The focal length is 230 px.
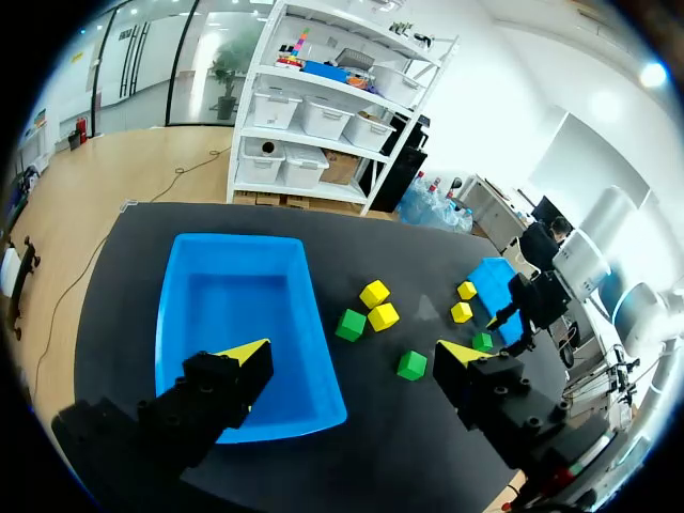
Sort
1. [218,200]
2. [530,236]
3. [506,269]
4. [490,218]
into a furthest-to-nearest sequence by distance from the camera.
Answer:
[490,218], [530,236], [218,200], [506,269]

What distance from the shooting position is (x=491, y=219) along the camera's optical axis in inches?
105.75

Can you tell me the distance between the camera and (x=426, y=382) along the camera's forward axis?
0.298 metres

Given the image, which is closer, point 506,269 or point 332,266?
point 332,266

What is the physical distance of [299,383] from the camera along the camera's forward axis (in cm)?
23.4

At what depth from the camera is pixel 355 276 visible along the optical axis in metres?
0.390

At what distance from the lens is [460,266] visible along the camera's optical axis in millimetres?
568

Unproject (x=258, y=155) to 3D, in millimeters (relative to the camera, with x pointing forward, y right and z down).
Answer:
(1237, -604, -677)

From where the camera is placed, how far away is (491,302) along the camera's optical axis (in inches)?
18.68

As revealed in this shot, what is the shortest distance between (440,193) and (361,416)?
207.7 centimetres

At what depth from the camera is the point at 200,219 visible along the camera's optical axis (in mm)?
328

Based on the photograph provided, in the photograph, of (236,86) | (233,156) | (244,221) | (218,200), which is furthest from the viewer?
(236,86)

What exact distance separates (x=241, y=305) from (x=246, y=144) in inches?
53.43

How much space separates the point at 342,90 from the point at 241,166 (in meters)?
0.818

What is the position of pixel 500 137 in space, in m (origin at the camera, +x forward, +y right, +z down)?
(2.156, 1.953, -1.634)

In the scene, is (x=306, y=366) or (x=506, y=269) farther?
(x=506, y=269)

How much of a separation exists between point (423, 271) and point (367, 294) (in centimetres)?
18.9

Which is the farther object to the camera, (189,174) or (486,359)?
(189,174)

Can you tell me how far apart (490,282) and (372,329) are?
347 mm

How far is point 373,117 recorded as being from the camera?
1.392 m

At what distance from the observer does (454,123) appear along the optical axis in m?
1.952

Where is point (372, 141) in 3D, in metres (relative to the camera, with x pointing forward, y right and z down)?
(1.423, 0.140, -0.842)

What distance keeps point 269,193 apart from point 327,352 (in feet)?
5.132
